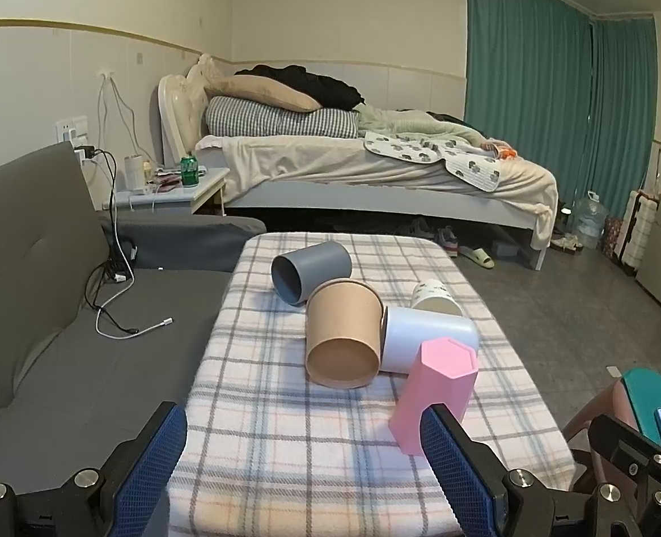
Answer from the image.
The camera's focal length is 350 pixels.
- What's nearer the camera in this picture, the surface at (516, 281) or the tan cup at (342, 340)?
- the tan cup at (342, 340)
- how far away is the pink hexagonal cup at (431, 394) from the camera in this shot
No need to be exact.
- approx. 0.25 m
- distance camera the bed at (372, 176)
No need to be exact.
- approx. 1.67 m
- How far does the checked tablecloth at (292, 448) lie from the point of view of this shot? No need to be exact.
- approx. 0.28 m
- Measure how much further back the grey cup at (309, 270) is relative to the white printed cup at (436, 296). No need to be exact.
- approx. 0.07 m
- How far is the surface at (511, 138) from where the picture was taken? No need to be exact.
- approx. 2.99 m
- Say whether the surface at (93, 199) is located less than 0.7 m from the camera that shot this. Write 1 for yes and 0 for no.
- 0
